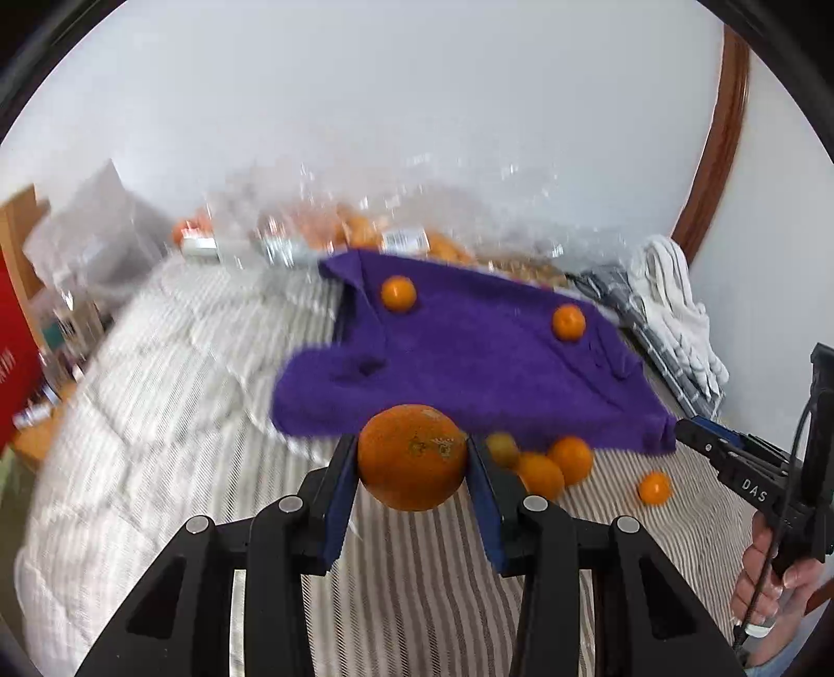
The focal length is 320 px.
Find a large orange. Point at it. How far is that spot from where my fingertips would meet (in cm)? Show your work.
Where the fingertips would meet: at (411, 444), depth ≈ 13.1 cm
Large orange: at (412, 450), depth ≈ 10.1 cm
Forward = object depth − fingertip depth = 10.1 − 13.1 = -3.0 cm
Right of the fingertips ≈ 0.0 cm
Down from the fingertips ≈ -0.6 cm
Straight-line distance = √(forward² + right² + down²) = √((-3.0)² + 0.0² + (-0.6)²) = 3.1 cm
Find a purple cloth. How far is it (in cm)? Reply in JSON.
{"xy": [476, 351], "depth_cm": 29.9}
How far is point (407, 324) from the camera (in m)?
0.30
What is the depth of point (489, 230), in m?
0.41
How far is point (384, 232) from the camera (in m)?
0.39
